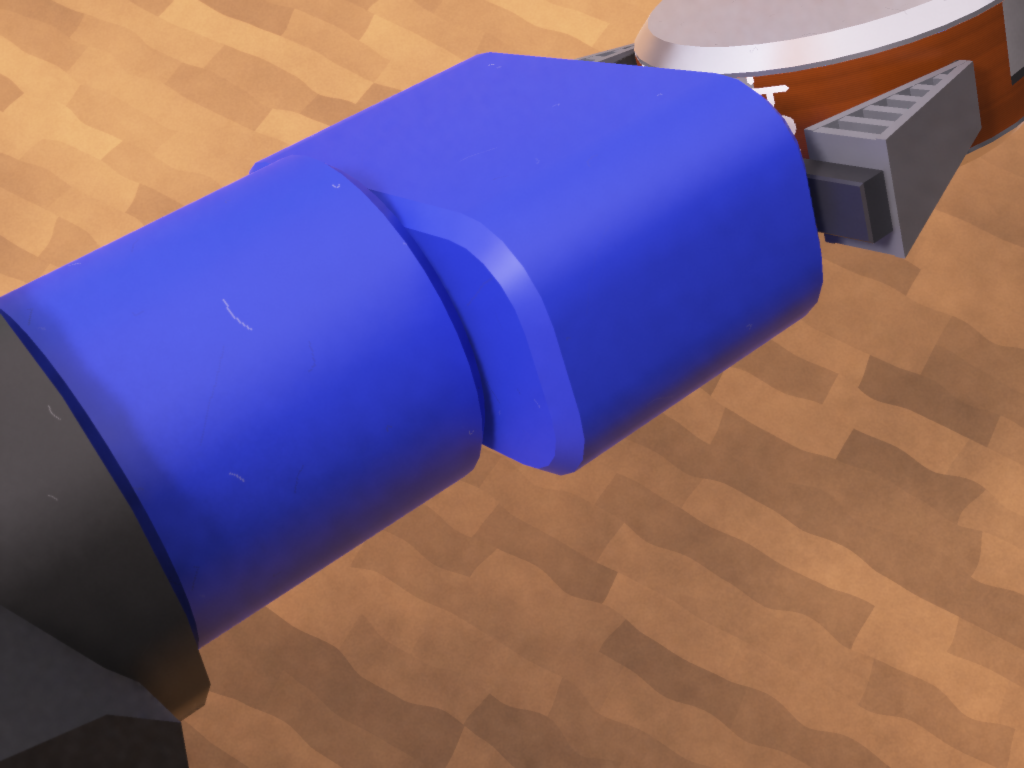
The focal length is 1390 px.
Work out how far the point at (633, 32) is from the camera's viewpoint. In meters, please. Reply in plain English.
Somewhere near 0.497 meters.
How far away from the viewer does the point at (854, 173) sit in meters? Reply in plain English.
Close to 0.235 meters.
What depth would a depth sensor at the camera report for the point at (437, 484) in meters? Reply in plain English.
Approximately 0.239 meters.
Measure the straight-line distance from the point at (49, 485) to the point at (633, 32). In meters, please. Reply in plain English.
It's about 0.355 meters.
